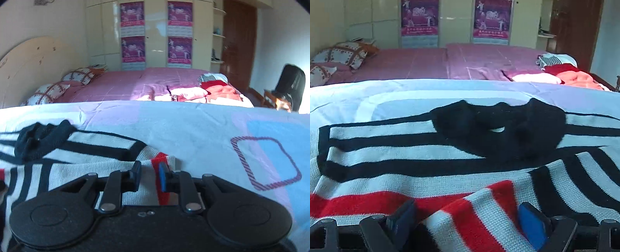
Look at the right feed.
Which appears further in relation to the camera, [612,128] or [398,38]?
[398,38]

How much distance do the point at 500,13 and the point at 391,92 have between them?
229.5 cm

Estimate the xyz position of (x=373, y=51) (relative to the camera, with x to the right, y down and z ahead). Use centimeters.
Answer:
(-70.5, -60.1, 165.3)

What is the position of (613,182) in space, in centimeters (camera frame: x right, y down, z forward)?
(13.1, 4.6, 16.9)

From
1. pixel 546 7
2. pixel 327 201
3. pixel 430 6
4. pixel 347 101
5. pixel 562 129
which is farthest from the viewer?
pixel 546 7

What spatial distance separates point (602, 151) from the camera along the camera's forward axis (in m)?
0.200

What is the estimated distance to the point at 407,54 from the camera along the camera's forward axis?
5.514 ft

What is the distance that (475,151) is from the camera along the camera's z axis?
20.5cm

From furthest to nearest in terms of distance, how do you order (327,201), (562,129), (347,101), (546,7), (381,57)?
1. (546,7)
2. (381,57)
3. (347,101)
4. (562,129)
5. (327,201)

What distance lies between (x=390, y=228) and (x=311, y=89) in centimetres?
35.0

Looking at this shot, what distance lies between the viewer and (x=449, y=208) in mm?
129

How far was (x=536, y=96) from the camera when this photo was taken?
326 millimetres

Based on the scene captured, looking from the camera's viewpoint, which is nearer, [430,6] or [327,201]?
[327,201]

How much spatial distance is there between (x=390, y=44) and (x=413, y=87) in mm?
2213

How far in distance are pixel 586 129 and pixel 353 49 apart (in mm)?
1581

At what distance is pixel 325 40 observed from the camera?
63.07 inches

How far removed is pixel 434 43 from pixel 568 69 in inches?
59.17

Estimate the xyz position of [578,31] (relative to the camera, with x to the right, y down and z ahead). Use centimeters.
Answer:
(159.6, -140.4, 284.5)

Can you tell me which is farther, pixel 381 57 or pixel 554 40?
pixel 554 40

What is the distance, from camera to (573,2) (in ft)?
8.590

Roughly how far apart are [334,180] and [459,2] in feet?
7.791

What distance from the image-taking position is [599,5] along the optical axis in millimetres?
2628

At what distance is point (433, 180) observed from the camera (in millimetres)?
171
